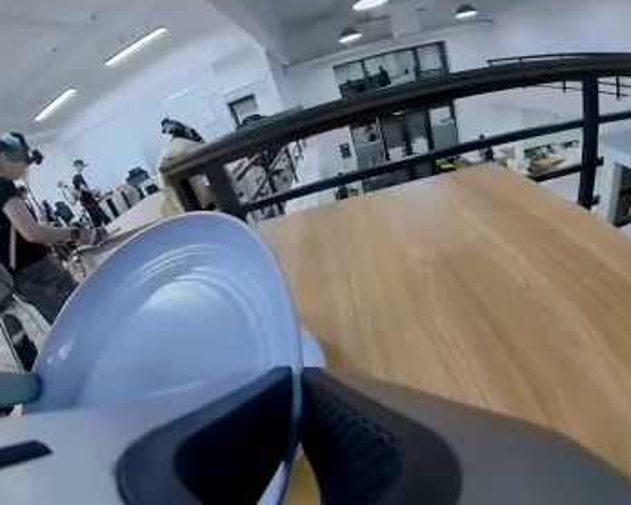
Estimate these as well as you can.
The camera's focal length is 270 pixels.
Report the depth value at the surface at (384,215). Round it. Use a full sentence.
From the viewpoint of this photo, the surface at (384,215) is 0.6 meters away.
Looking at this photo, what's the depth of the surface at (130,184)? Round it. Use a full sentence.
The surface at (130,184) appears at a camera distance of 4.6 meters.
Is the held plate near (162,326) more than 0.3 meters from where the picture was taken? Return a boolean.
false
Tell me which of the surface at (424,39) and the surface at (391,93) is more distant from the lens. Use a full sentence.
When the surface at (424,39) and the surface at (391,93) are compared by camera distance, the farther is the surface at (424,39).
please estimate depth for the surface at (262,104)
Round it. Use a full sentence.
From the lens, the surface at (262,104) is about 4.6 meters away.
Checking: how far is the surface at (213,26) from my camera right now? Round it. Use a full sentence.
The camera sees the surface at (213,26) at a depth of 3.6 meters.
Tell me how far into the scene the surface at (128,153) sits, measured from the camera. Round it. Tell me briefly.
The surface at (128,153) is at a depth of 4.7 meters.
